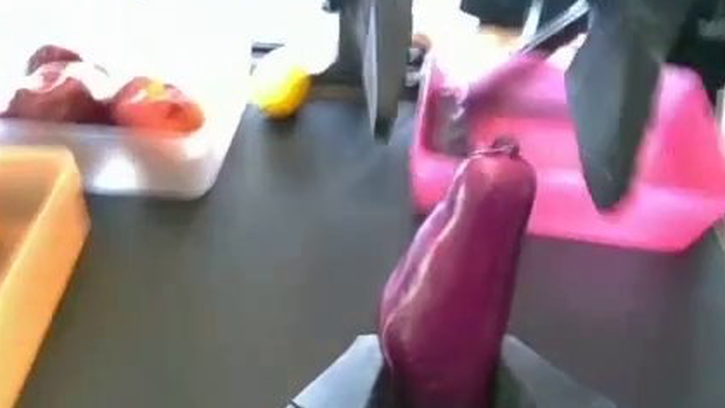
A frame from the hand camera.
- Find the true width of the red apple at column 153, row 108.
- Approx. 4.0 cm.
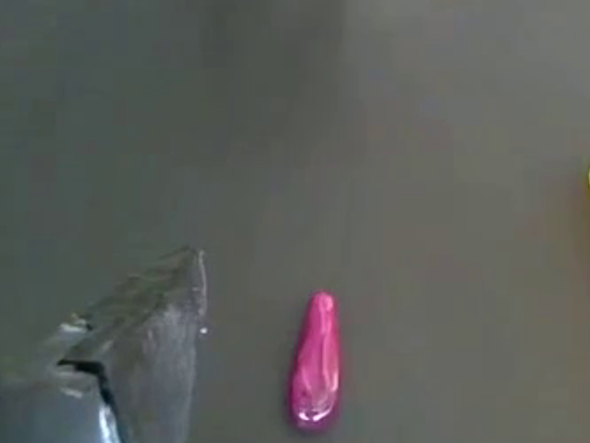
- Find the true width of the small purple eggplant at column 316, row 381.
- Approx. 1.8 cm.
